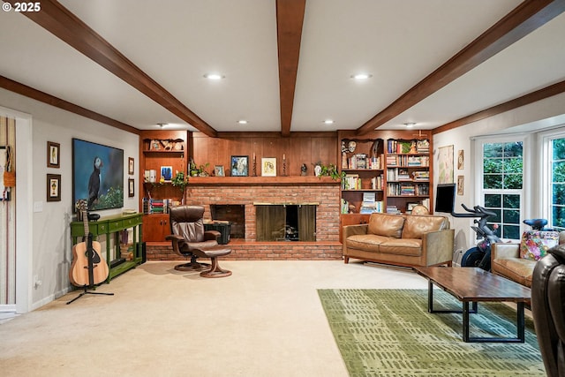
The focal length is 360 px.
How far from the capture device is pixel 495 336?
313 cm

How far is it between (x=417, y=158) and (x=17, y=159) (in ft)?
20.8

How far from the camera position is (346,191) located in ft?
23.7

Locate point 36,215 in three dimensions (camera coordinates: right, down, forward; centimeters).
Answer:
(-276, 31, 404)

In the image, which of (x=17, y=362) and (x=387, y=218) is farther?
(x=387, y=218)

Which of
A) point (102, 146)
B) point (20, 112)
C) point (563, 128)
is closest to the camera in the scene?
point (20, 112)

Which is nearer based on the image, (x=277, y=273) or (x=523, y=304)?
(x=523, y=304)

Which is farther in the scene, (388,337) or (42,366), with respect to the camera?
(388,337)

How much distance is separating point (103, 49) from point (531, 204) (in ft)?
18.2

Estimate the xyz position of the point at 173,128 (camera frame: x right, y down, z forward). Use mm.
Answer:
(-2054, -1131, 6777)

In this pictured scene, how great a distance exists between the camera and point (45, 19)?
215 centimetres

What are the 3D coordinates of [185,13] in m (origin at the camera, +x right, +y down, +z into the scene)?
(-0.61, -1.10, 2.27)

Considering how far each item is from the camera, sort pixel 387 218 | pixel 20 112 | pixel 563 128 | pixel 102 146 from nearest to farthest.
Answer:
pixel 20 112, pixel 563 128, pixel 102 146, pixel 387 218

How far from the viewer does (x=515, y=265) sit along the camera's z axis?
158 inches

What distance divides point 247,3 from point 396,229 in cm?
503

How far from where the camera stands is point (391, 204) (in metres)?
7.27

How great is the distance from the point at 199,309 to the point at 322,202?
374cm

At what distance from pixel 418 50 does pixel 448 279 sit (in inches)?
85.1

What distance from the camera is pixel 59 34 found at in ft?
7.83

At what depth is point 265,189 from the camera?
7082 mm

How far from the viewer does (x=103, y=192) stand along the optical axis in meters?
5.44

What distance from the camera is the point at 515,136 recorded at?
17.1ft

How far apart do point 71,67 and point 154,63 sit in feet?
2.56
